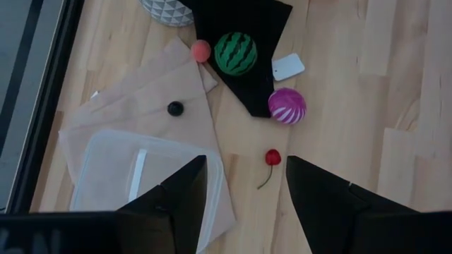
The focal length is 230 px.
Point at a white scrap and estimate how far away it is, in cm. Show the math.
Location: (289, 67)
Endpoints: (273, 72), (300, 61)
Span in the image = sqrt((300 - 273)**2 + (72 - 61)**2) = 29 px
Physical span ~ 4.7 cm
Depth = focal length * physical span / span in the image = 230 * 4.7 / 29 = 37.3 cm
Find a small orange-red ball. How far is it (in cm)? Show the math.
Location: (201, 50)
Endpoints: (198, 39), (204, 62)
Span in the image = sqrt((204 - 198)**2 + (62 - 39)**2) = 24 px
Physical span ~ 3.5 cm
Depth = focal length * physical span / span in the image = 230 * 3.5 / 24 = 33.5 cm
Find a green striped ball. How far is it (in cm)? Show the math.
Location: (235, 52)
Endpoints: (235, 32), (235, 76)
Span in the image = 76 - 32 = 44 px
Physical span ~ 6.1 cm
Depth = focal length * physical span / span in the image = 230 * 6.1 / 44 = 31.9 cm
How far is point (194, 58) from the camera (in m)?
0.363
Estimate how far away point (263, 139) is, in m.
0.352
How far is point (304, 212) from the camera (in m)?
0.087
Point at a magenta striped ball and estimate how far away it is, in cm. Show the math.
Location: (287, 106)
Endpoints: (268, 105), (306, 105)
Span in the image = 306 - 268 = 38 px
Physical span ~ 5.1 cm
Depth = focal length * physical span / span in the image = 230 * 5.1 / 38 = 30.9 cm
